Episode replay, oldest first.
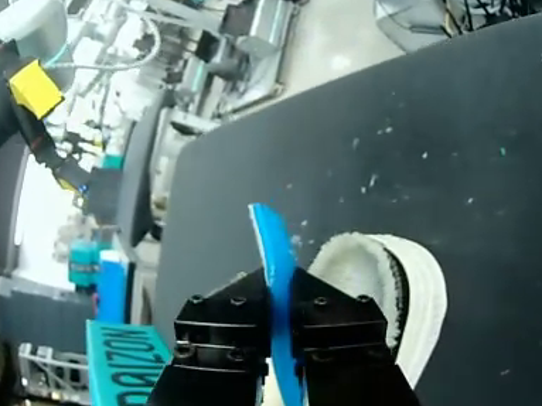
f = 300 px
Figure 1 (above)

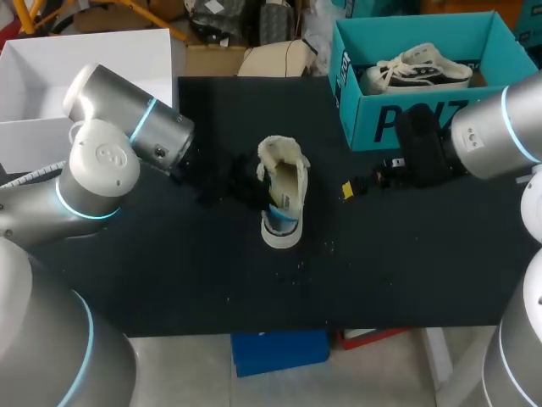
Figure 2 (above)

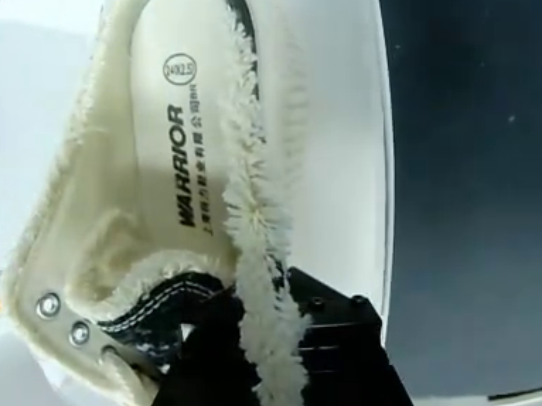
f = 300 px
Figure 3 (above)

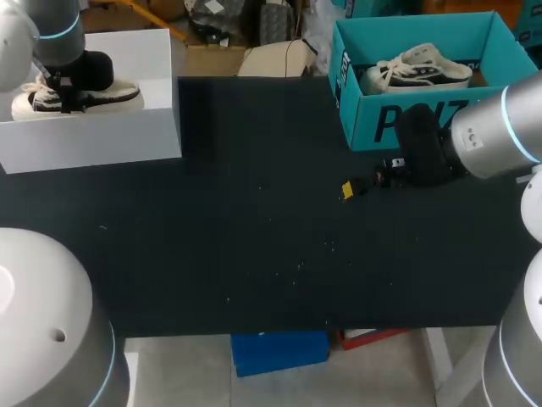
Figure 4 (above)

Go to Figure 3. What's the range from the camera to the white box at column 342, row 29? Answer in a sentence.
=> The camera sees the white box at column 342, row 29 at a depth of 18.5 cm.
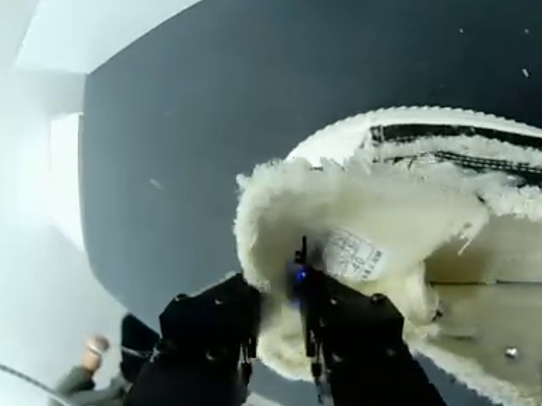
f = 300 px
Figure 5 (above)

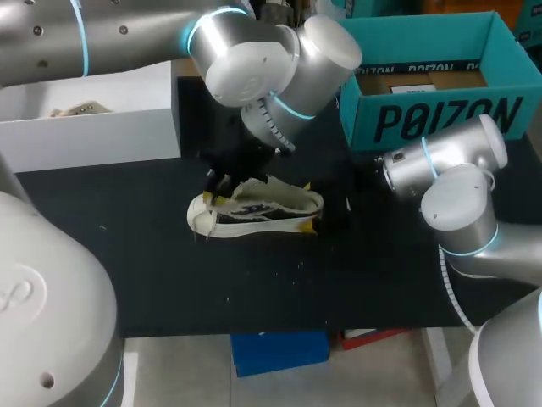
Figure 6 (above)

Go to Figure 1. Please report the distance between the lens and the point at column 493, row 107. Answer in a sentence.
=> Seen from the camera, the point at column 493, row 107 lies at a depth of 13.4 cm.
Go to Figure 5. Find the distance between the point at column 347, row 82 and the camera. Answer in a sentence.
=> The camera is separated from the point at column 347, row 82 by 17.3 cm.
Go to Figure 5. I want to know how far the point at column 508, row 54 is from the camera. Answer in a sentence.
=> Seen from the camera, the point at column 508, row 54 lies at a depth of 11.2 cm.
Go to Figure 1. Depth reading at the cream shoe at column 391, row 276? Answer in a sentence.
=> The range from the camera to the cream shoe at column 391, row 276 is 13.2 cm.
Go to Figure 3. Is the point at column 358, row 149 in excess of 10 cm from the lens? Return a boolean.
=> true
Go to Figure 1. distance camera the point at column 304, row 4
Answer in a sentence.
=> Relative to the camera, the point at column 304, row 4 sits at a depth of 175.6 cm.
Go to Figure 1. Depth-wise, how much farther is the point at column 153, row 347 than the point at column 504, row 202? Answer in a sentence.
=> The extra depth of the point at column 153, row 347 over the point at column 504, row 202 is 37.6 cm.
